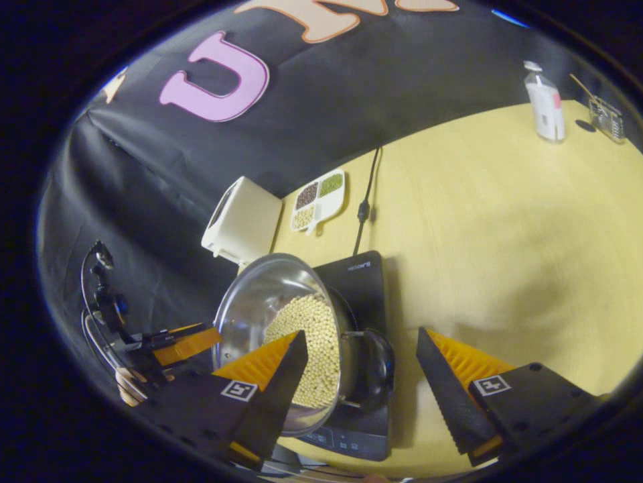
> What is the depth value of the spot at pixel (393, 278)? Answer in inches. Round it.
11
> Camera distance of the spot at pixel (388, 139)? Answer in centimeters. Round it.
45
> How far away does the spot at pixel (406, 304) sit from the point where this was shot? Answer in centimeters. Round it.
26
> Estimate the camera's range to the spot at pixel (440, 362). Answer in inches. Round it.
4
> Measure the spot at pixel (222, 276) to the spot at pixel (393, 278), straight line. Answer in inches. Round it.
27
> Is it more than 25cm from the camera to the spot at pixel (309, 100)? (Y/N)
Y
